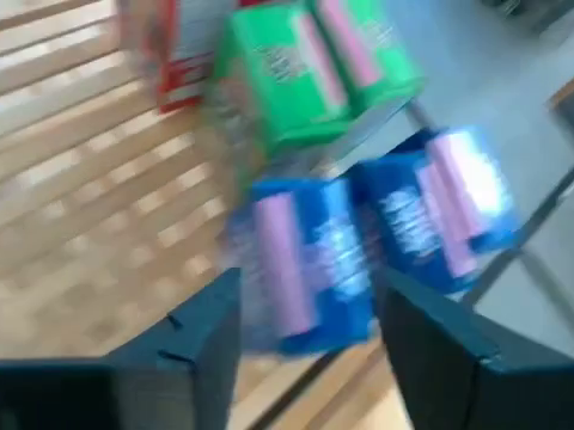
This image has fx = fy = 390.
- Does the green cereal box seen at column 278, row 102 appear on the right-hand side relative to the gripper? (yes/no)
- no
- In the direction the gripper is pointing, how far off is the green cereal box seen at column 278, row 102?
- 8.8 cm
